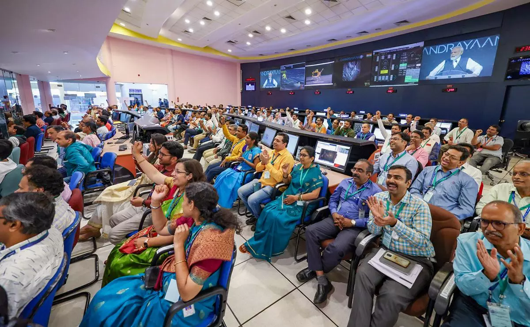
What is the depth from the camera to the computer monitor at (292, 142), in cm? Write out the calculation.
Edges: (296, 135), (292, 154)
Physical size across the line of sight: about 33.7 cm
Size in pixels = sqrt((296 - 292)^2 + (154 - 135)^2) = 19 px
Focal length: about 230 px
Distance from the camera = focal length * physical size / size in pixels = 230 * 33.7 / 19 = 407.9 cm
